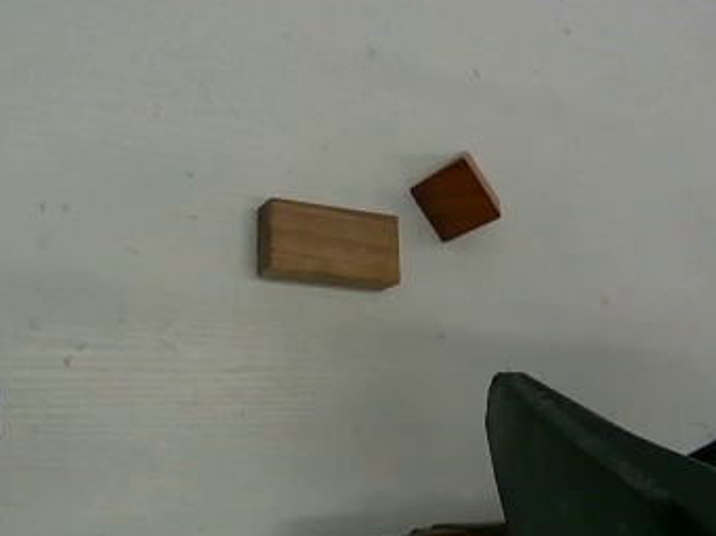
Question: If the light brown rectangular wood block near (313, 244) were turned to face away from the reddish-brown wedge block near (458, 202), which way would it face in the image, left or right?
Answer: left

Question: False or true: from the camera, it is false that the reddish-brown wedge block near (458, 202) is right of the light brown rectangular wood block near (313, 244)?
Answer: false

